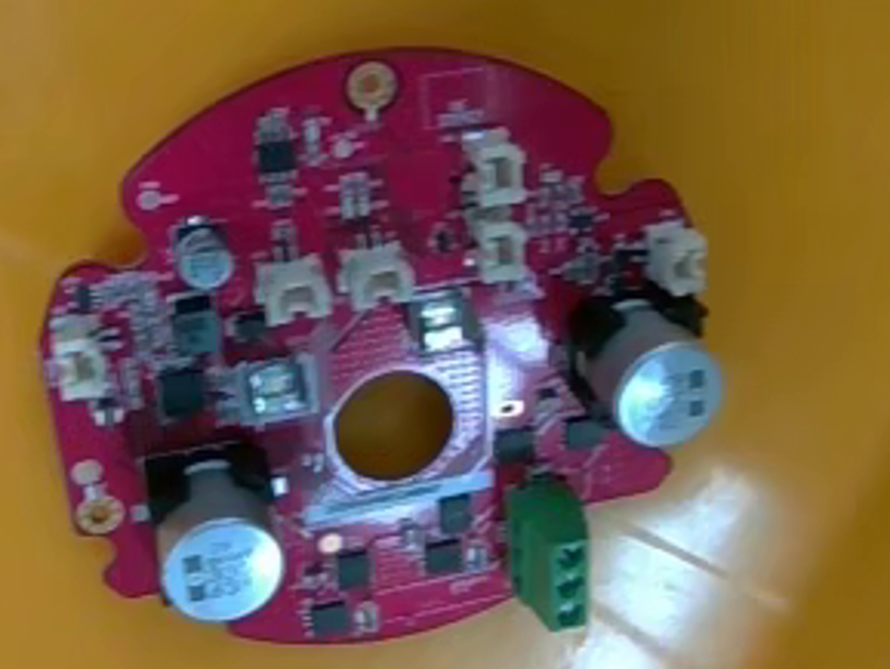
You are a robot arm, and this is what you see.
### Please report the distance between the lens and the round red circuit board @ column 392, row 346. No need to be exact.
17 cm

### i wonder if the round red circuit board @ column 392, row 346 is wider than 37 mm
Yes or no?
yes

